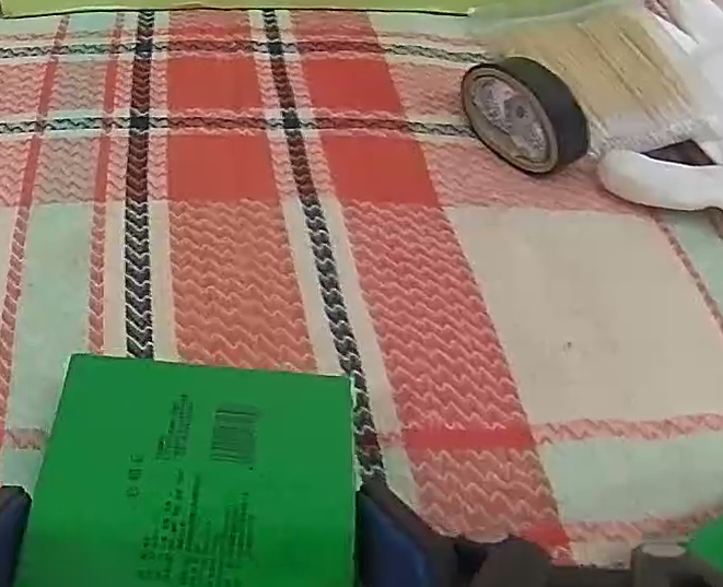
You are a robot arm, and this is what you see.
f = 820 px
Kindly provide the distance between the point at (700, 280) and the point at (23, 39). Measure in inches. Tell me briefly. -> Just about 10.2 inches.
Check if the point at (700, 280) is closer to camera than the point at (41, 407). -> No
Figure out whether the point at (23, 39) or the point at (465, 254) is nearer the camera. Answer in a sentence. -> The point at (465, 254) is closer to the camera.
